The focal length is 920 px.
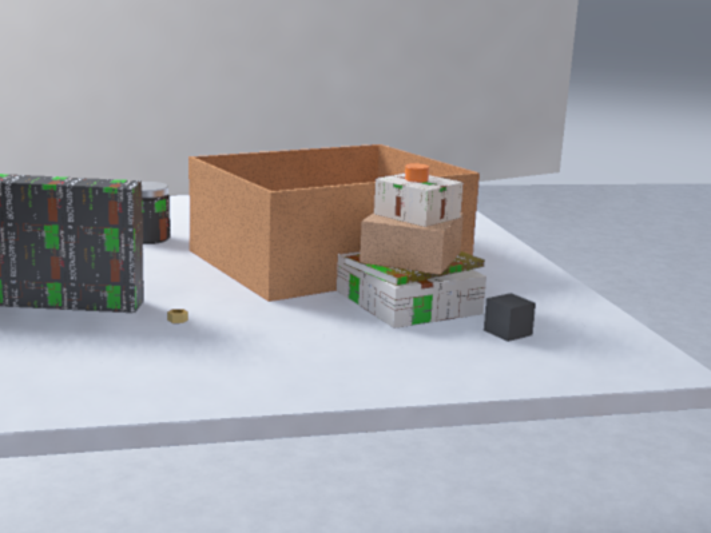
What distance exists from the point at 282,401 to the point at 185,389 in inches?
4.67

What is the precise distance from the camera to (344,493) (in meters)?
2.43

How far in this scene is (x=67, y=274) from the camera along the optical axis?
1.30m

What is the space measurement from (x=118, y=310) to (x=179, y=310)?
92 millimetres

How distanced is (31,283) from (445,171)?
0.72 metres

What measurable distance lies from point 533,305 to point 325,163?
591mm

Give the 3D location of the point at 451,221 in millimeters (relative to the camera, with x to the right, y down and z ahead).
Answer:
(141, -67, 1358)

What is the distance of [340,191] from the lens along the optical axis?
1.41 metres

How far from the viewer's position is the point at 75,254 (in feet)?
4.25

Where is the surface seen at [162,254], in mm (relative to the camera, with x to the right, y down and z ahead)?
(-337, -21, 1604)

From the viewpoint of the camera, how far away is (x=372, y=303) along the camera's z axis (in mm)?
1355

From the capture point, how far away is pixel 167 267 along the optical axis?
153.2 cm

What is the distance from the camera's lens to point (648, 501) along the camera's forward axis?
245.5 cm

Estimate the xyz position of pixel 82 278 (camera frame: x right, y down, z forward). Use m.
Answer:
(-0.388, 0.017, 1.306)

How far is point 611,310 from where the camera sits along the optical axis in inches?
56.04

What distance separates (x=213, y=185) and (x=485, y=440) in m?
1.53

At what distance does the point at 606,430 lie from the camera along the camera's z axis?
284.1cm
